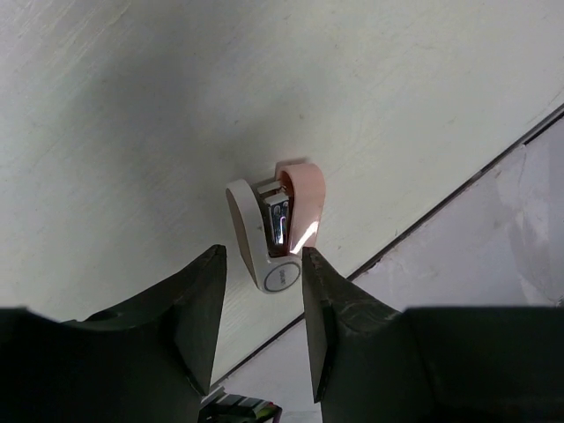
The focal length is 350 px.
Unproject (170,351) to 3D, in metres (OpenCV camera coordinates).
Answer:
(-0.022, 0.029, 0.074)

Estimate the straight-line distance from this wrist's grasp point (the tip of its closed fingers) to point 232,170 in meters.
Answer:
0.040

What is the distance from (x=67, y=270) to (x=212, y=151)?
85 millimetres

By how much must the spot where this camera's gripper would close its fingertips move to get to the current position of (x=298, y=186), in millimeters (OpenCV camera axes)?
(15, -29, 0)

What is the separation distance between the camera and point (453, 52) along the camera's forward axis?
0.535 ft

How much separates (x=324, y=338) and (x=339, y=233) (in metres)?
0.150

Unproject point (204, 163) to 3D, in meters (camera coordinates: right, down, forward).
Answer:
(-0.030, -0.022, 0.147)

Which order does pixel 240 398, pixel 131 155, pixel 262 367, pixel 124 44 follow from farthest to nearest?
1. pixel 240 398
2. pixel 262 367
3. pixel 131 155
4. pixel 124 44

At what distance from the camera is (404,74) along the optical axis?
16.0cm

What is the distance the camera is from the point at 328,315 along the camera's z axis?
7.4 cm

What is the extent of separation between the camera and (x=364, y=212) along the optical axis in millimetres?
213

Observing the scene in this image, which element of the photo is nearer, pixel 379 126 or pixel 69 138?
pixel 69 138

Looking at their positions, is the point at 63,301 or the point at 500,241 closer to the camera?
the point at 63,301

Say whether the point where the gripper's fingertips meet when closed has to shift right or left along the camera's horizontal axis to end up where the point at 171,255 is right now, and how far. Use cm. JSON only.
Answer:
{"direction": "left", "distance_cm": 4.6}

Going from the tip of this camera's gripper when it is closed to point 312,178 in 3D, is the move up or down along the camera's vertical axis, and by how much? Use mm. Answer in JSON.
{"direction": "up", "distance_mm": 33}

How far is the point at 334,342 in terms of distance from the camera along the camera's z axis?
0.201 ft

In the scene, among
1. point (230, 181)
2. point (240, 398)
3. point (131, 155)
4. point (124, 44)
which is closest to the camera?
point (124, 44)

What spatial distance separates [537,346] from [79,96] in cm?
13.1

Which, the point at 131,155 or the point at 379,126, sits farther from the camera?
the point at 379,126

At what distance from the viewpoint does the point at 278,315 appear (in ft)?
0.813

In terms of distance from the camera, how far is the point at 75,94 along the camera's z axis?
0.112m

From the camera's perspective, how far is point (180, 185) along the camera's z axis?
14.9cm

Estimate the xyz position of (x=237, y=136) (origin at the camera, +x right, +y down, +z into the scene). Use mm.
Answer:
(-16, -33, 145)

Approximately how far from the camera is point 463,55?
6.56 inches

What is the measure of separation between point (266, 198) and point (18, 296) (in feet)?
0.387

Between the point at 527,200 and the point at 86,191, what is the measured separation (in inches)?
12.72

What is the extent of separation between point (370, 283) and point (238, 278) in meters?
0.112
